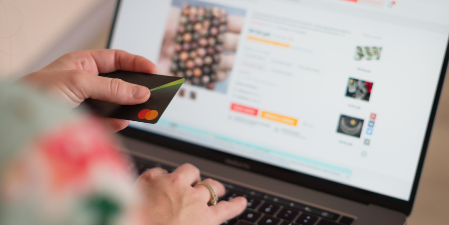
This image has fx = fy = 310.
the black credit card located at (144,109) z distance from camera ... 228 millimetres
